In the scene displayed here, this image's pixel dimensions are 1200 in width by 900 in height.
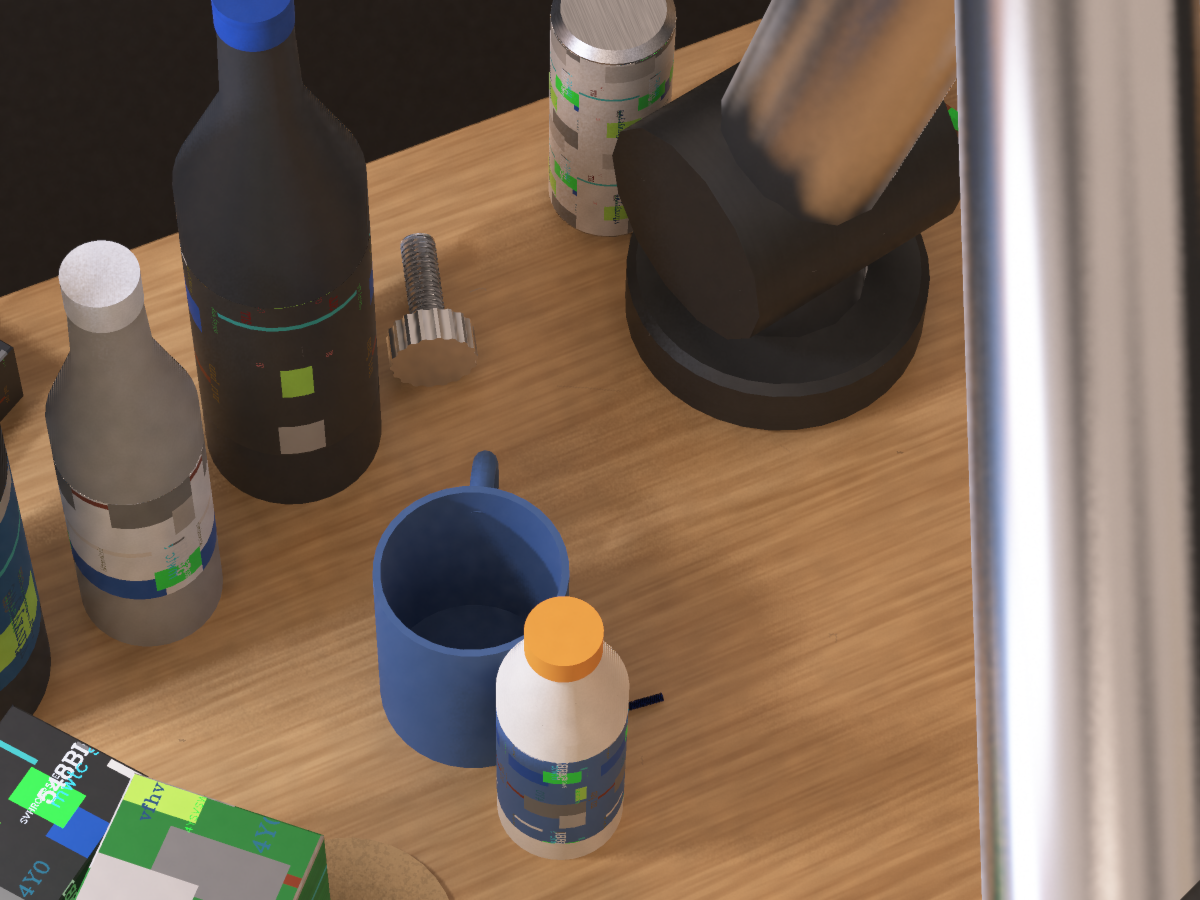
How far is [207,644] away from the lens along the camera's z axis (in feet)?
5.101

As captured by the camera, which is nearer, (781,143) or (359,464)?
(781,143)

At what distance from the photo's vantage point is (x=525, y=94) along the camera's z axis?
2.282m

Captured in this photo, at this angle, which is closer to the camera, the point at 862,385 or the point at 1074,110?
the point at 1074,110

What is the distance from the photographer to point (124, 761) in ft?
5.004

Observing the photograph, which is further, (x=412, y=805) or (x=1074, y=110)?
(x=412, y=805)

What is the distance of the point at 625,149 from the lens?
1.550 metres

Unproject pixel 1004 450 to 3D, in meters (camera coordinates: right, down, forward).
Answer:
(0.123, 0.000, 1.129)

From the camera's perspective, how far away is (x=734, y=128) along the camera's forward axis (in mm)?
1495

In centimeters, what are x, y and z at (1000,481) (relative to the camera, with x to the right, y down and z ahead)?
(12.2, 1.0, 112.9)

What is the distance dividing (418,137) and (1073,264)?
3.870 feet

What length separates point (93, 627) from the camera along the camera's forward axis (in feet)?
5.112

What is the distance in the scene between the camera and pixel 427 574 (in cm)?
153.0

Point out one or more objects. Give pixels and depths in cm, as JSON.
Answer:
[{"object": "bolt", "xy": [428, 326], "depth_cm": 159.6}, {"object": "bottle", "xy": [561, 733], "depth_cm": 141.7}]

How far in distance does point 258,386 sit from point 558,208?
21.0 cm

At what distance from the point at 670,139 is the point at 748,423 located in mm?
155

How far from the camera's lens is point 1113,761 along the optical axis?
1.099 meters

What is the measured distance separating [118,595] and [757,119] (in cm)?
32.5
